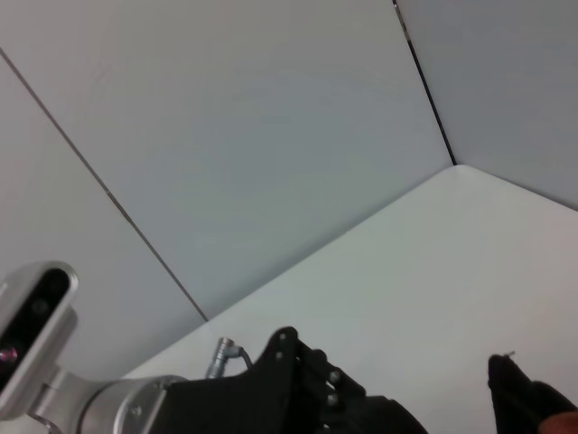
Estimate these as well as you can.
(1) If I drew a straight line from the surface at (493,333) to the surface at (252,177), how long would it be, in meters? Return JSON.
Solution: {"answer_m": 0.344}
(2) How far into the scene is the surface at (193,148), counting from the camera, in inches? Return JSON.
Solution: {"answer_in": 25.9}
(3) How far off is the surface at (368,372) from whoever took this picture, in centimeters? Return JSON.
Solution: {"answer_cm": 53.7}
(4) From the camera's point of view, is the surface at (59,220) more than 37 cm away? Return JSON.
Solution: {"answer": true}
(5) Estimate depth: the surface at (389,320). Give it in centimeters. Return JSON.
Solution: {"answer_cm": 57.8}
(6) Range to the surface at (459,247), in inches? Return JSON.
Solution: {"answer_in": 24.6}
